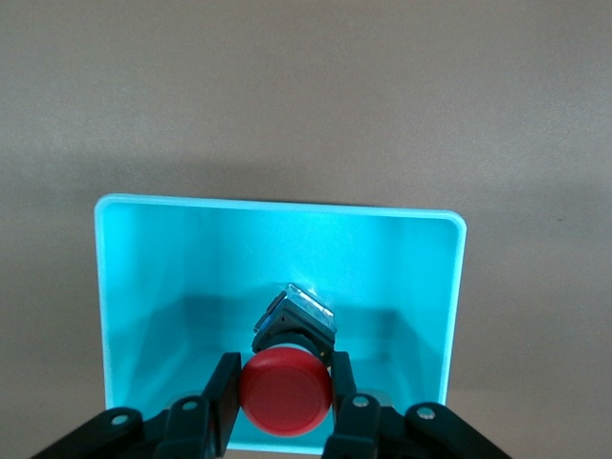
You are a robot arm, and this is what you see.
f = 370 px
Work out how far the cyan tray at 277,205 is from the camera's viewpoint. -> I'd say 16.7 cm.
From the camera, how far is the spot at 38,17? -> About 19.7 cm from the camera.
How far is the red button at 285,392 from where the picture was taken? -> 14.1 cm, roughly.
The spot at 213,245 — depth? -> About 21.6 cm.
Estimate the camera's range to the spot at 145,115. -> About 20.5 cm from the camera.
